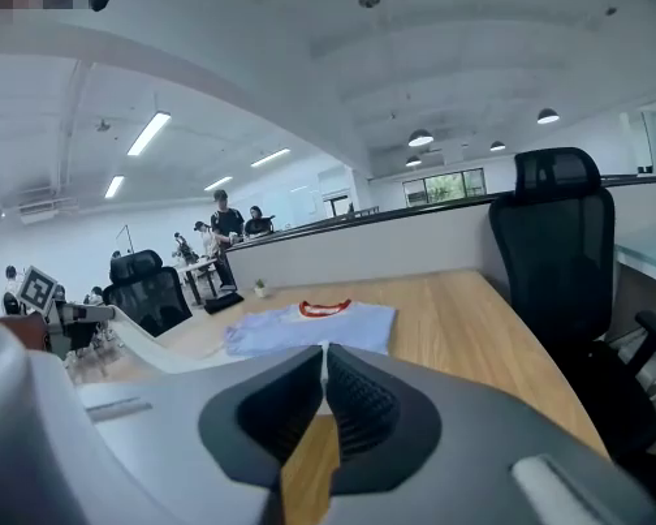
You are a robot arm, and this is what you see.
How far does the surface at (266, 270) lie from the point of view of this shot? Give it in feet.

3.4 feet

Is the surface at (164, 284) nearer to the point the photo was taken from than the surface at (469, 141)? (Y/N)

Y

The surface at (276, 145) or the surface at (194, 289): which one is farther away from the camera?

the surface at (276, 145)

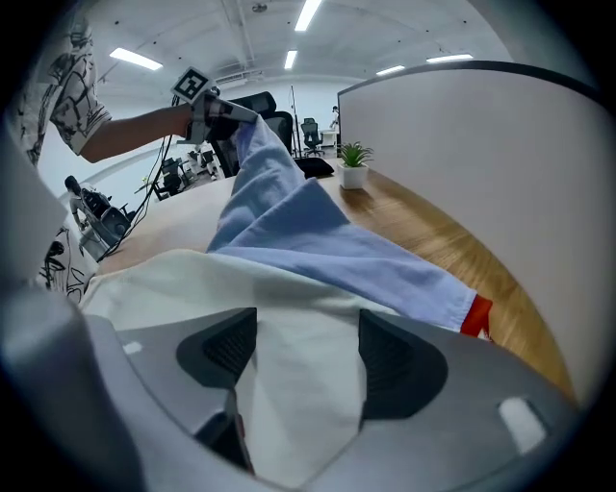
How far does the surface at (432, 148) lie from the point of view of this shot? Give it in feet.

0.6 feet

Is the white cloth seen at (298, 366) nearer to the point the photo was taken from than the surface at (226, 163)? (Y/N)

Y

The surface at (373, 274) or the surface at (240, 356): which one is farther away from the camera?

the surface at (373, 274)

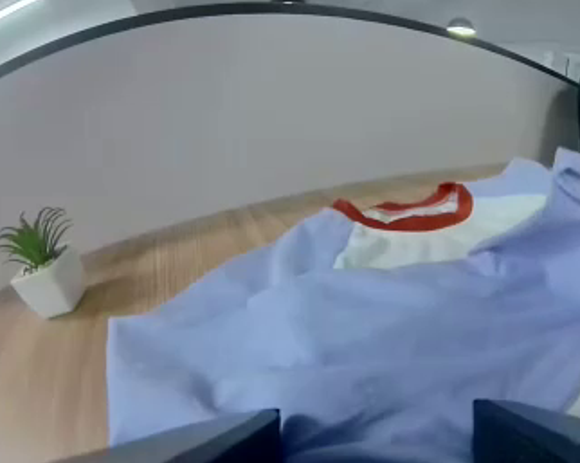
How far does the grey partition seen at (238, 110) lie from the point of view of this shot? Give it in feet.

1.1 feet

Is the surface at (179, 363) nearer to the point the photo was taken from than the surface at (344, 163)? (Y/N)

Y

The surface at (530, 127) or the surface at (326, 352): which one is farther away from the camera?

the surface at (530, 127)

